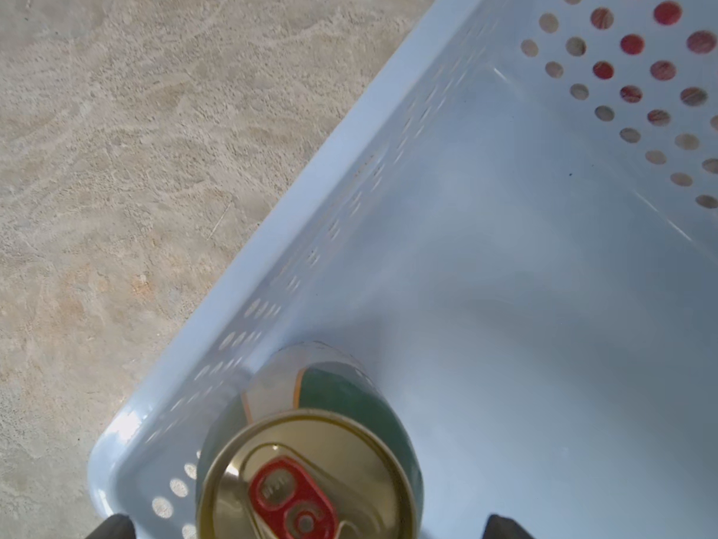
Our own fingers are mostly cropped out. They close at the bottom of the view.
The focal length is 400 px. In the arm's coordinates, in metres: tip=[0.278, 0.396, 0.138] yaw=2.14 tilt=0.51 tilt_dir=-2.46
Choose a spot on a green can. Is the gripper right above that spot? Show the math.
Green can: pixel (311, 484)
Spot straight below the gripper: (310, 528)
Error right in the image: about 0.000 m
Error up in the image: about 0.011 m
Image right, in the arm's axes = (cos(yaw), sin(yaw)) = (cos(2.14), sin(2.14)) = (-0.539, 0.842)
Image up, in the arm's axes = (-sin(yaw), cos(yaw)) = (-0.842, -0.539)
Move = error right * image right + error up * image up = 0.000 * (-0.539, 0.842) + 0.011 * (-0.842, -0.539) = (-0.009, -0.006) m
New position = tip + move = (0.278, 0.396) + (-0.009, -0.006) = (0.269, 0.390) m
Distance to move = sqrt((-0.009)^2 + (-0.006)^2) = 0.011 m
Lined up (within 0.02 m)? 0.011 < 0.02, so yes
